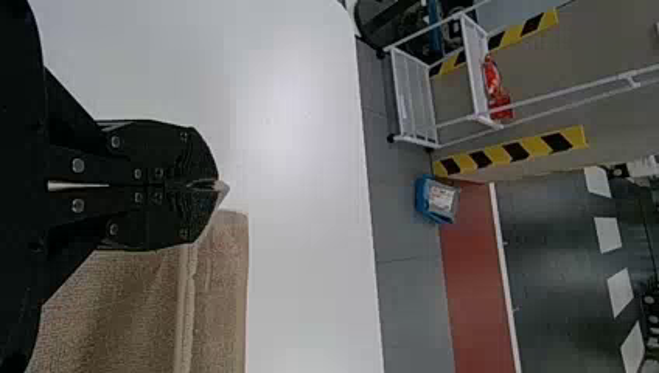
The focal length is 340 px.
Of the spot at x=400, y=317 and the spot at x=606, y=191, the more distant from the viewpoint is the spot at x=606, y=191.
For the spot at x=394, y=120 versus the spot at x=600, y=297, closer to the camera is the spot at x=394, y=120.
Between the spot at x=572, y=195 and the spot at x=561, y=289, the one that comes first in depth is the spot at x=561, y=289.
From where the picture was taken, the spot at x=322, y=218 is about 0.39 metres away.
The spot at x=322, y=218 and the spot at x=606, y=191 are 7.80 metres apart.
